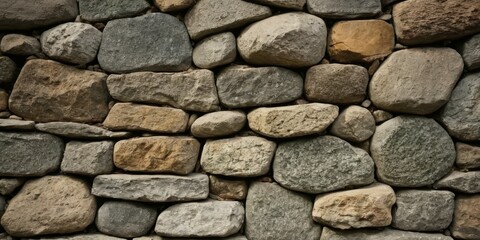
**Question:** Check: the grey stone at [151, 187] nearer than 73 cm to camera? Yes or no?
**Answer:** no

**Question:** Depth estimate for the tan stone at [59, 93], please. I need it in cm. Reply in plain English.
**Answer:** The tan stone at [59, 93] appears at a camera distance of 118.0 cm.

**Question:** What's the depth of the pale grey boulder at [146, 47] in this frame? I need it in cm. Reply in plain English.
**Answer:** Looking through the camera, the pale grey boulder at [146, 47] is about 118.0 cm away.

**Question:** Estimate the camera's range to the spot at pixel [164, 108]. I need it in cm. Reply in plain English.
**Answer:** The spot at pixel [164, 108] appears at a camera distance of 116.7 cm.

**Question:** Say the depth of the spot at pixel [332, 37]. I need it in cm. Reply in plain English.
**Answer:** The spot at pixel [332, 37] sits 112.8 cm from the camera.

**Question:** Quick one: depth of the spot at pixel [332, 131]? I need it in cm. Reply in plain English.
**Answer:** The distance from the camera to the spot at pixel [332, 131] is 112.3 cm.

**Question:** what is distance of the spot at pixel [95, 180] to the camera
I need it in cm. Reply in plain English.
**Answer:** The camera sees the spot at pixel [95, 180] at a depth of 115.8 cm.

